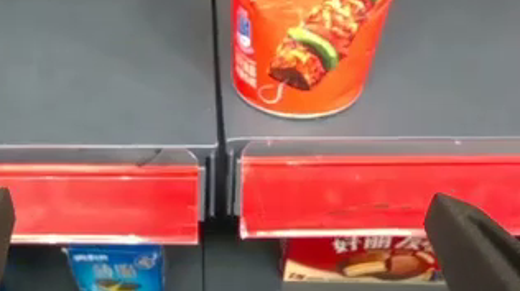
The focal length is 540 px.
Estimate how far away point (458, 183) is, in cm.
25.4
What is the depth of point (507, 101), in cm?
26.2
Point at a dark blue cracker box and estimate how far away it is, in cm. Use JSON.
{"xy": [116, 272], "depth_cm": 49.9}
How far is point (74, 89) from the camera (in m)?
0.275
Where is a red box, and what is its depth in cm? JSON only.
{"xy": [369, 258], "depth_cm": 58.5}
